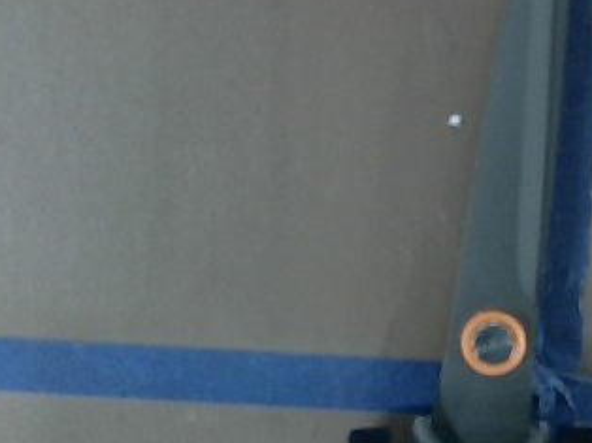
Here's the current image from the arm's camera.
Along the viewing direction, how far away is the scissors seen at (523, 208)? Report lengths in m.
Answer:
About 0.143 meters.
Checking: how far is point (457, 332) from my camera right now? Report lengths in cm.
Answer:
14.5 centimeters or so.
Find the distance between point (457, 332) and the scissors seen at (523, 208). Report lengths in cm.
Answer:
Just about 2.4 centimeters.
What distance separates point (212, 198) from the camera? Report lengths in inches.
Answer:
Approximately 6.3 inches.
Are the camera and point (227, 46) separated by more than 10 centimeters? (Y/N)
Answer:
Y.
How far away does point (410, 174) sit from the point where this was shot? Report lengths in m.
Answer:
About 0.154 meters from the camera.
